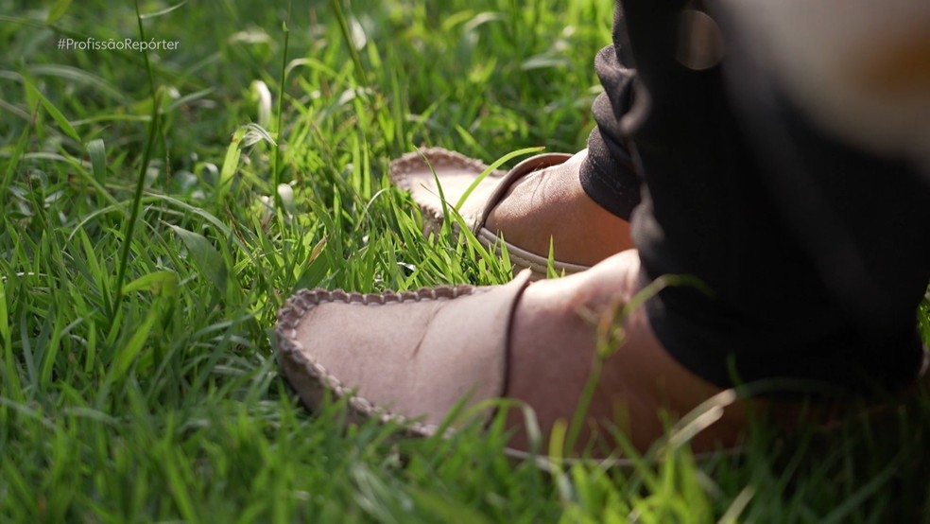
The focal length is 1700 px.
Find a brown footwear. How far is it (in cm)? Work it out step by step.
Location: (496, 357)
Edge pixels: (277, 334), (738, 406)
Size in pixels = √((738 - 277)² + (406 - 334)²) = 467 px
Real size ≈ 25.0 cm
Distance = focal length × real size / size in pixels = 1700 × 25.0 / 467 = 91.0 cm
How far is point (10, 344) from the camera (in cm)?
96.8
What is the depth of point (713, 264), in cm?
84.8
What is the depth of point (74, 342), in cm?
99.0
